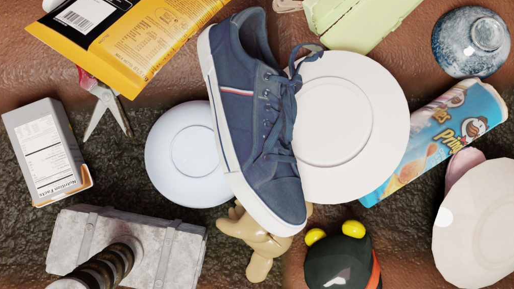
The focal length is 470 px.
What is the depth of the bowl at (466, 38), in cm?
66.6
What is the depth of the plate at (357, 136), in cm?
61.0
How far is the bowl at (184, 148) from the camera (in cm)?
60.5
